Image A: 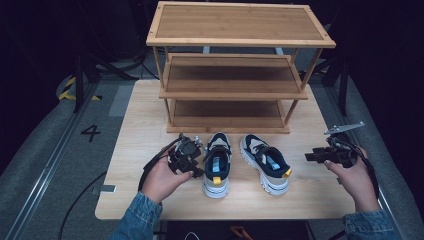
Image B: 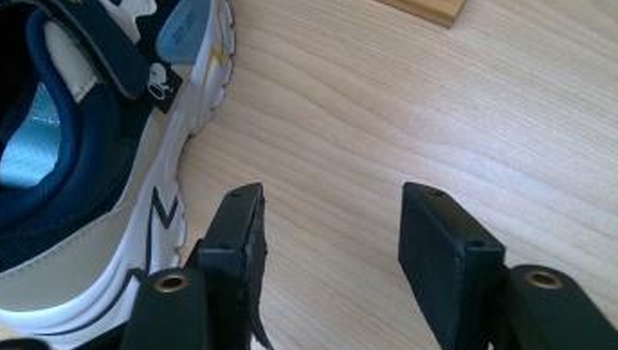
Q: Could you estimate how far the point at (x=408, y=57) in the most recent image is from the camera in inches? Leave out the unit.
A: 8.3
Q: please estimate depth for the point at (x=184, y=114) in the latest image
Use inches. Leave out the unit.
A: 7.3
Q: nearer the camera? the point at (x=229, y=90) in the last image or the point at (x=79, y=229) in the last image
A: point at (x=79, y=229) in the last image
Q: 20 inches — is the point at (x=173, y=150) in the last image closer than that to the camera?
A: yes
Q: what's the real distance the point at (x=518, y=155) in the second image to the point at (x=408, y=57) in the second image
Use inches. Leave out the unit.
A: 2.9
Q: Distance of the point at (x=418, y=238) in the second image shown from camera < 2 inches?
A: no
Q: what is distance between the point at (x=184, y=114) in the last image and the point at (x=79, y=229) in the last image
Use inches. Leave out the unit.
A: 2.9
